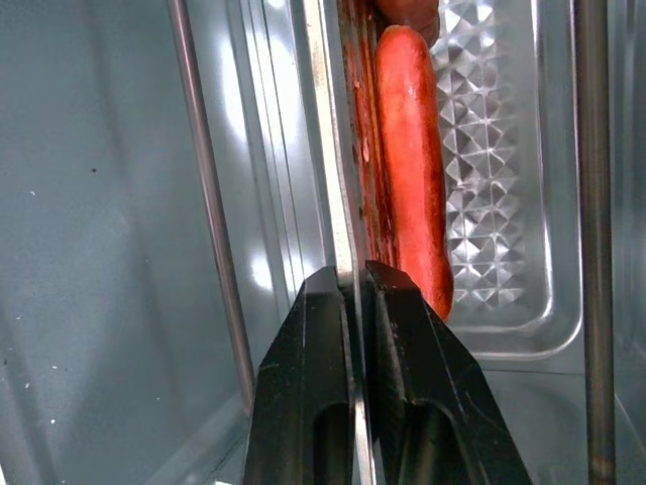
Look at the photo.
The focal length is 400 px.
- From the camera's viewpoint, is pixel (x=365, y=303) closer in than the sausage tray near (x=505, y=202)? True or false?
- True
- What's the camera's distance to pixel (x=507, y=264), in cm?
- Approx. 22.5 centimeters
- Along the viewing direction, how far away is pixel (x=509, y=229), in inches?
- Approx. 8.7 inches
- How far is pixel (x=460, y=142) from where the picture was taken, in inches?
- Approx. 8.6 inches
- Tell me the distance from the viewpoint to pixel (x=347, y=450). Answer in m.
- Approx. 0.062 meters
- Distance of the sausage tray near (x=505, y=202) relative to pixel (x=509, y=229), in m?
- Approx. 0.016 meters
